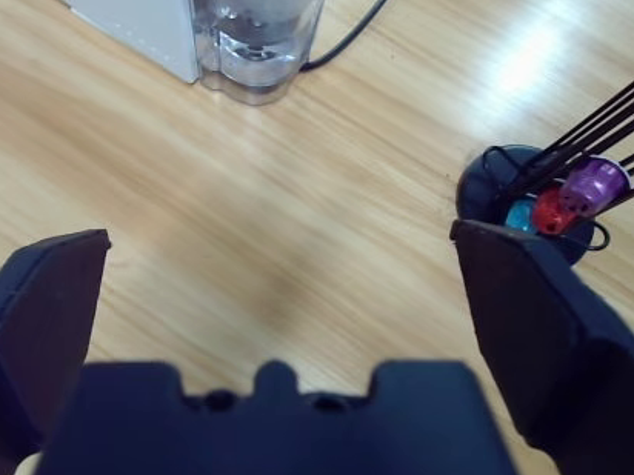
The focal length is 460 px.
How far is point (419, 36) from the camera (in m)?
0.415
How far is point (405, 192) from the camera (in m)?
0.372
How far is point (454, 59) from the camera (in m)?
0.412
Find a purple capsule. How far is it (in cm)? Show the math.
Location: (597, 180)
Edge pixels: (576, 168), (606, 205)
Apparent size = sqrt((606 - 576)^2 + (205 - 168)^2) = 48 px
Real size: about 2.8 cm
Depth = focal length * real size / apparent size = 460 * 2.8 / 48 = 26.8 cm
